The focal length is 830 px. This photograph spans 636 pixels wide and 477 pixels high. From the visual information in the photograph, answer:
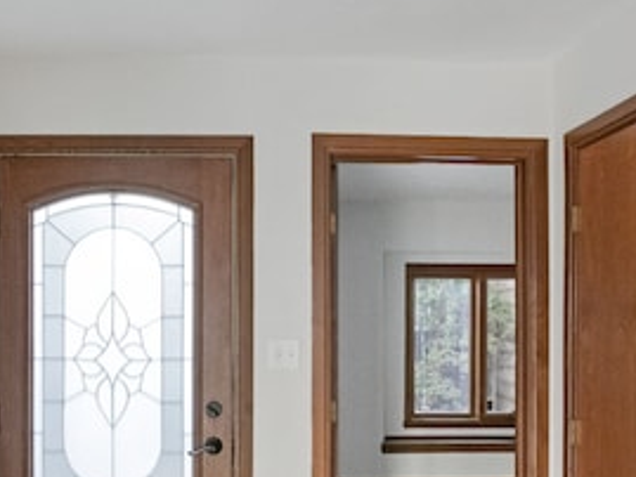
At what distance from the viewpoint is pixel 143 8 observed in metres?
2.81

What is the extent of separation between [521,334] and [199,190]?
141cm

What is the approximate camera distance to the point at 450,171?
6.15m

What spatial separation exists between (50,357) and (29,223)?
1.79 ft

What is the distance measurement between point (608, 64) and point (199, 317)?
5.61ft

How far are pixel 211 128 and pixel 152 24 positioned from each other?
1.66 feet

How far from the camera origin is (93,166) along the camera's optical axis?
10.8 feet

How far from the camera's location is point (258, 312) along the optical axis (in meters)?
3.27

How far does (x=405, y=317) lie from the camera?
7.33m

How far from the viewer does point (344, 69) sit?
342cm

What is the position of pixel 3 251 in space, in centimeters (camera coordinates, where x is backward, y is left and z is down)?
(-320, 126, 5)

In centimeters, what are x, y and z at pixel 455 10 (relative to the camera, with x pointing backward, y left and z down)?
(-295, -44, -75)

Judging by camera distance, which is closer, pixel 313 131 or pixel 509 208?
pixel 313 131

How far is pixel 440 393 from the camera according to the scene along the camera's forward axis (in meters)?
7.38

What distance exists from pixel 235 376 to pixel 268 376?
0.13 metres

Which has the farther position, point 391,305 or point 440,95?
point 391,305

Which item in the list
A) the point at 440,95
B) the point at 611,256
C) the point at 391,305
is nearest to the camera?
the point at 611,256

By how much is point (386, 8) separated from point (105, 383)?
1.74 meters

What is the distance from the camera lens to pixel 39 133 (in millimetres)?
3244

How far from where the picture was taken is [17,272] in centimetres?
320

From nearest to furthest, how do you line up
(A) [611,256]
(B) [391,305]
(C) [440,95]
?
(A) [611,256], (C) [440,95], (B) [391,305]

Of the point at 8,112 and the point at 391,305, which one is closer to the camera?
the point at 8,112

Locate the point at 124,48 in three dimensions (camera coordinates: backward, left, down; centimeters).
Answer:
(-319, 74, -72)
